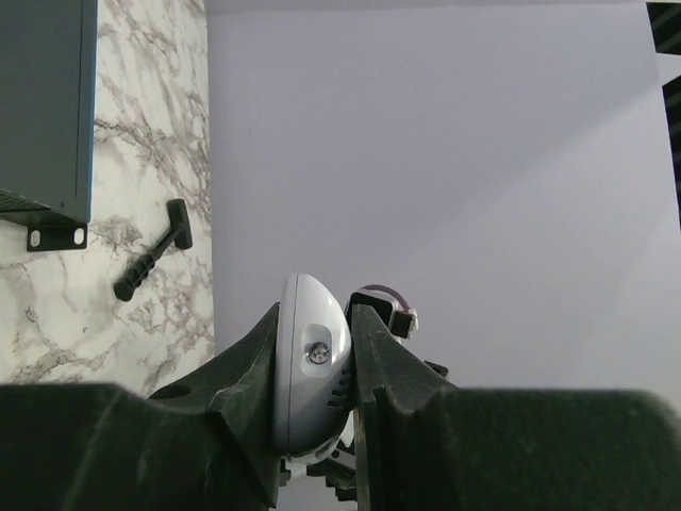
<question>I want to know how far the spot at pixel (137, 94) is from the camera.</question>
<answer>~20 in.</answer>
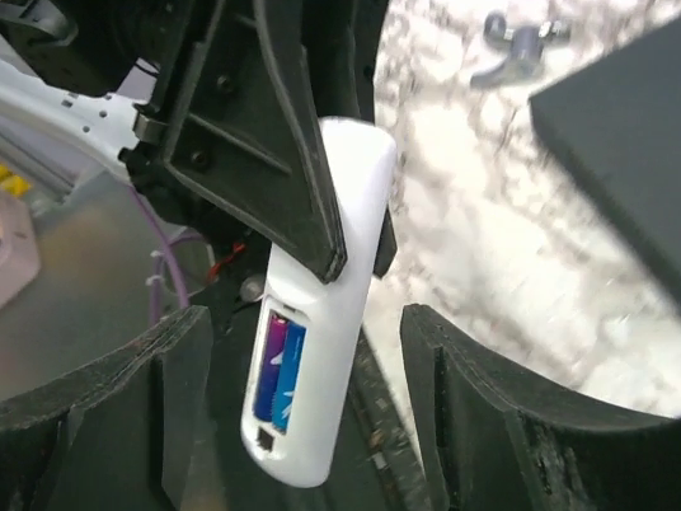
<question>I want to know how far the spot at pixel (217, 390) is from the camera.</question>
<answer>~17 in.</answer>
